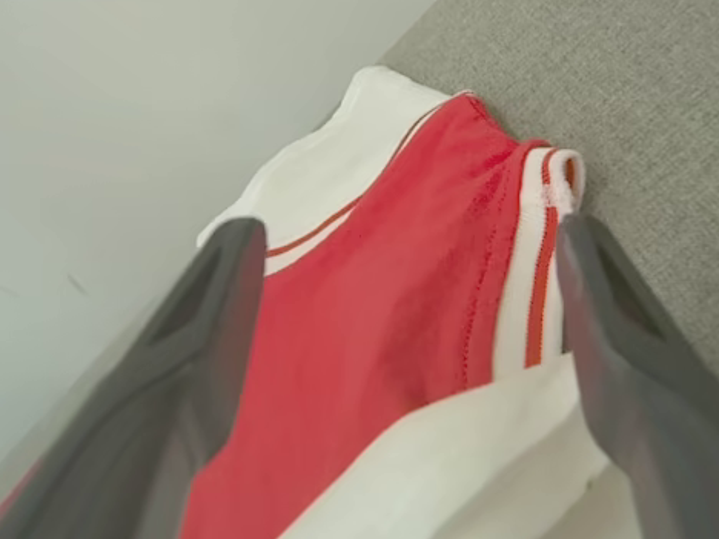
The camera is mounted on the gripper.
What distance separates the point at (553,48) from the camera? 23.1 centimeters
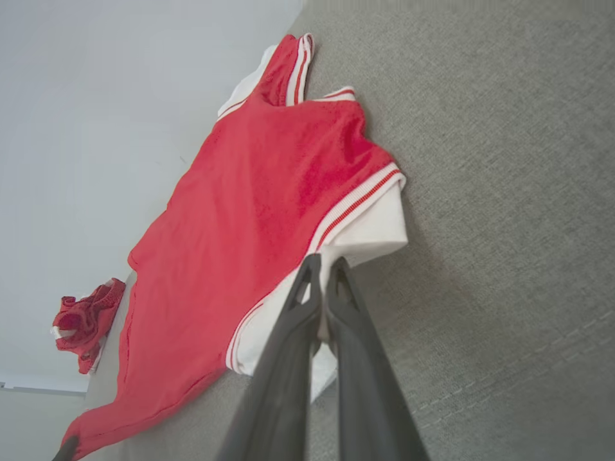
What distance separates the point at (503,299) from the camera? 11.4 centimeters
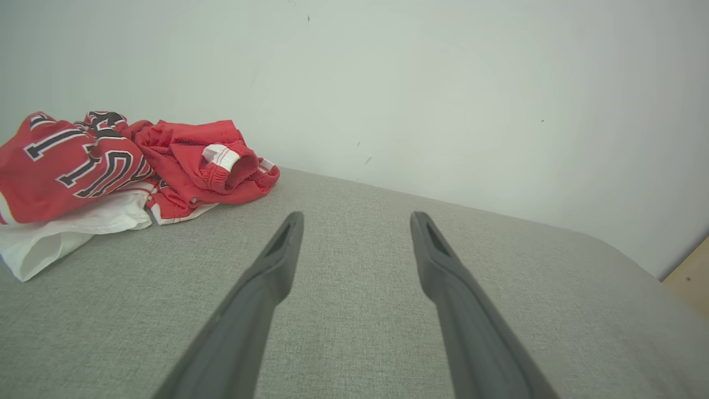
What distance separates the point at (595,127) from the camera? 62.7 centimeters
